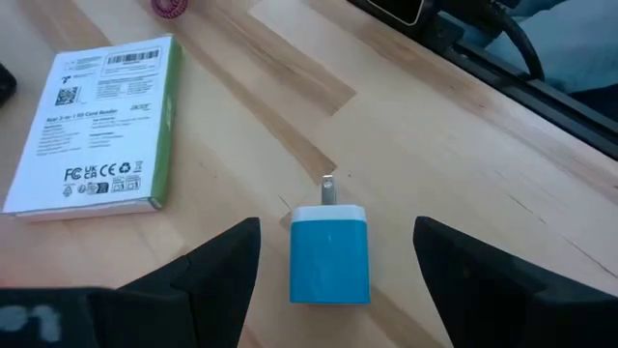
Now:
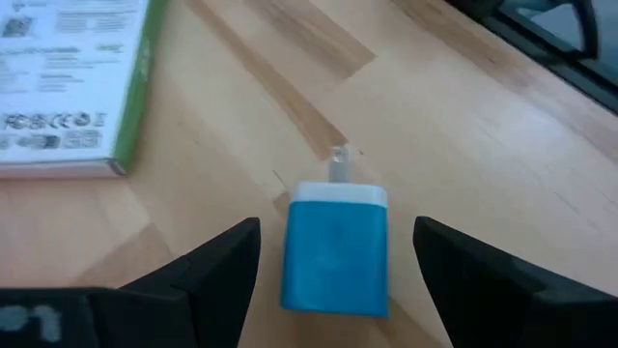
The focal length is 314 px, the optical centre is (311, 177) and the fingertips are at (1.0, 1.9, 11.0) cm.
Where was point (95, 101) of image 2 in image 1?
[133, 151]
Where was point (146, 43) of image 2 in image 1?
[168, 99]
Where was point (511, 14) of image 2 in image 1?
[467, 46]
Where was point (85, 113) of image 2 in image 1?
[126, 162]
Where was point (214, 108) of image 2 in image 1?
[227, 147]
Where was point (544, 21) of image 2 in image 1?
[494, 50]
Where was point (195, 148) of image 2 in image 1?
[215, 182]
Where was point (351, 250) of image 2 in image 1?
[339, 256]
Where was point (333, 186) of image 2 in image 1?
[324, 208]
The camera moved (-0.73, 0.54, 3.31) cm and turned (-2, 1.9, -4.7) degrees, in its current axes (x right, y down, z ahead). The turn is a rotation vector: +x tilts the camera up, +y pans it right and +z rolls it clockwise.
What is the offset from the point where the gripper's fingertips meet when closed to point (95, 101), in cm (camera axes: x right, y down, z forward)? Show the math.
Same point in image 1: (133, 151)
Lens distortion: small
With the camera's turn undone = (133, 151) rotated by (2, -1.9, 4.7) degrees = (121, 124)
Shift in x = 121 - 95 = 26 px
Pixels from centre = 121 - 311 = -190 px
Depth = (focal length × move right - pixels from centre × move ahead) / shift = (314 × (-0.73) - (-190) × 3.31) / 26 = (-229.22 - (-628.9)) / 26 = 399.68 / 26 = 15.4 cm
Right of the camera ≈ -10.8 cm
Down from the camera ≈ -3.8 cm
From the fingertips = (right, down, depth) - fingertips = (-10.8, -3.8, 15.4) - (1.0, 1.9, 11.0) = (-11.8, -5.7, 4.4) cm
Between the fingers? no
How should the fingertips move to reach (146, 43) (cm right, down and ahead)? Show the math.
Same point in image 1: (168, 99)
Lens distortion: small
With the camera's turn undone = (168, 99) rotated by (2, -1.9, 4.7) degrees = (161, 74)
Shift in y = 74 - 43 = 31 px
Pixels from centre = 74 - 177 = -103 px
Depth = (focal length × move down - pixels from centre × move ahead) / shift = (314 × 0.54 - (-103) × 3.31) / 31 = (169.56 - (-340.93)) / 31 = 510.49 / 31 = 16.5 cm
Right of the camera ≈ -8.8 cm
Down from the camera ≈ -7.2 cm
From the fingertips = (right, down, depth) - fingertips = (-8.8, -7.2, 16.5) - (1.0, 1.9, 11.0) = (-9.8, -9.1, 5.5) cm
Between the fingers? no
